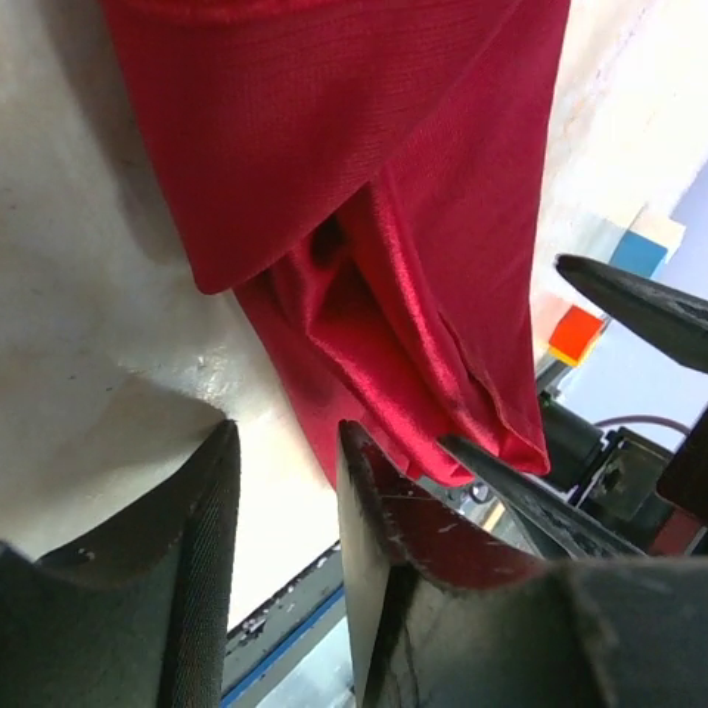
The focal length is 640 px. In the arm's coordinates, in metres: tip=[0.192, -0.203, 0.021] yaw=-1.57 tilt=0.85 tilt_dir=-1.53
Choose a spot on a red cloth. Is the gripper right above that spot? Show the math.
Red cloth: at (339, 117)
Spot straight below the gripper: (252, 410)
Offset right in the image ≈ -0.008 m (as if seen from straight overhead; perspective puts the point's pixel right of the landing spot)
Offset up in the image ≈ 0.087 m
Image right, in the arm's axes = (cos(yaw), sin(yaw)) = (cos(-1.57), sin(-1.57)) = (0.001, -1.000)
Image up, in the arm's axes = (-sin(yaw), cos(yaw)) = (1.000, 0.001)
Move = offset right · image right + offset up · image up = -0.008 · (0.001, -1.000) + 0.087 · (1.000, 0.001) = (0.087, 0.008) m
Target = tip + move = (0.192, -0.203) + (0.087, 0.008) = (0.279, -0.195) m
Distance to move = √(0.087² + 0.008²) = 0.087 m
Lined up (within 0.02 m)? 0.087 ≥ 0.02, so no
